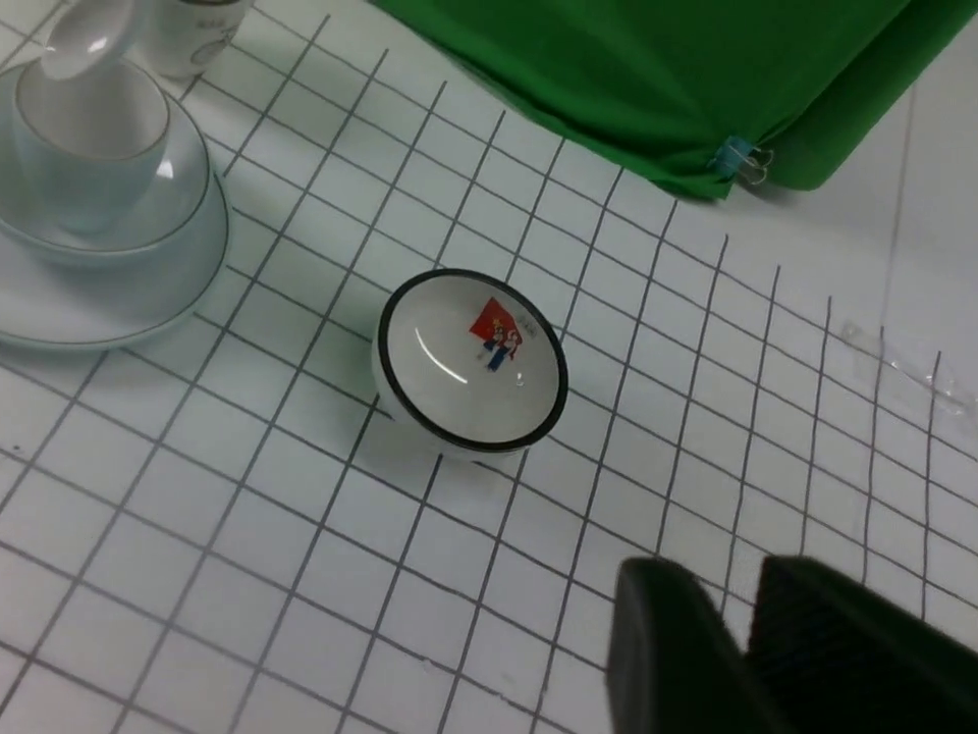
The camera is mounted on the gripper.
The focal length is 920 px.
Roughly how far is the cup @ (91,120) from the spoon @ (91,37) in the actual scene?
Approximately 0.04 m.
Looking at the cup @ (91,120), how wide is it?
Something like 0.07 m.
How far from the camera would you say the plate @ (37,304) is?
The depth is 0.48 m.
